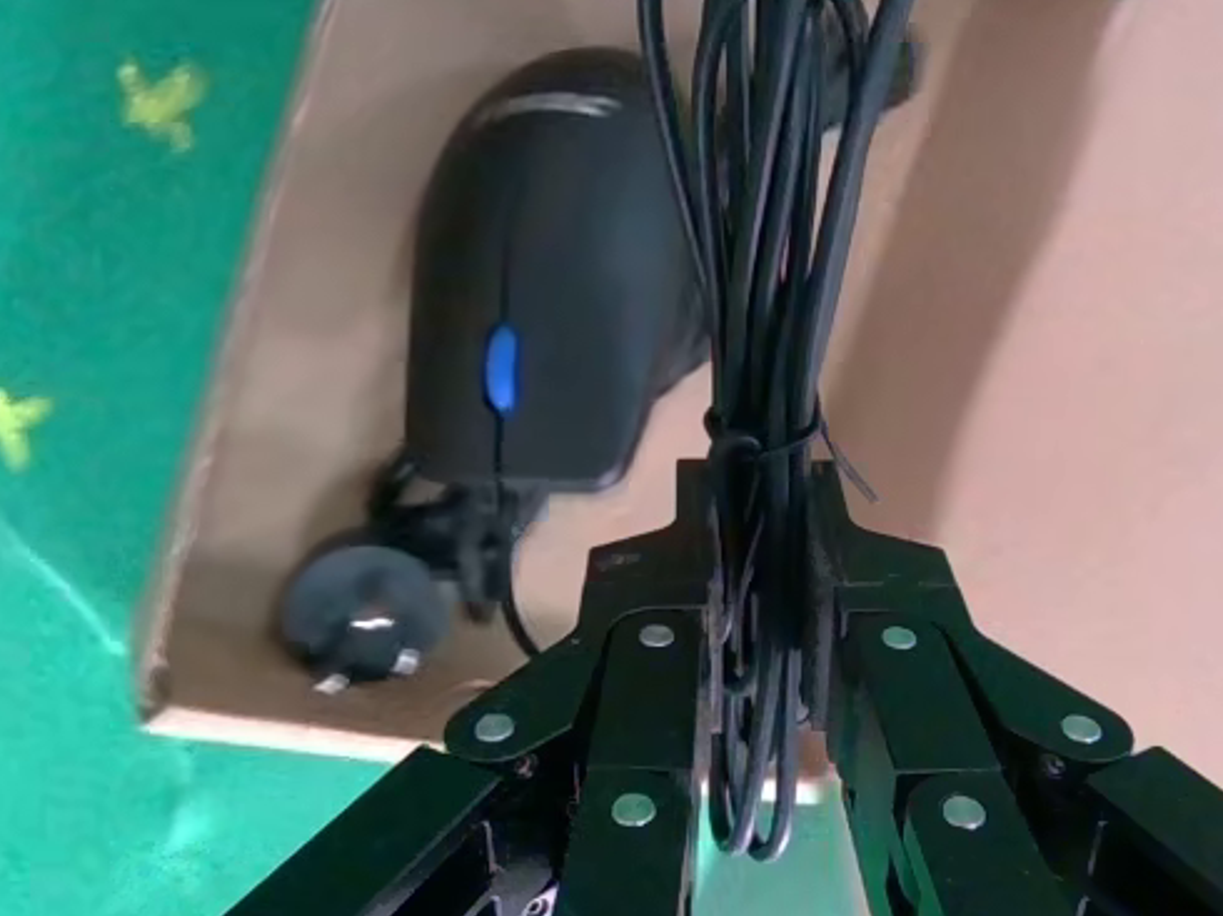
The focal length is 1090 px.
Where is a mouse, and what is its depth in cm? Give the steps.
Position in the image: (552, 268)
Opposite edges: (550, 493), (569, 51)
Size in pixels = sqrt((569 - 550)^2 + (493 - 51)^2) = 442 px
Real size ≈ 10.9 cm
Depth = focal length * real size / size in pixels = 1090 * 10.9 / 442 = 26.9 cm
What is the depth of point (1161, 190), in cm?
27.2
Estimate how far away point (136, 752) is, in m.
0.268
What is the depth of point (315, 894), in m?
0.081
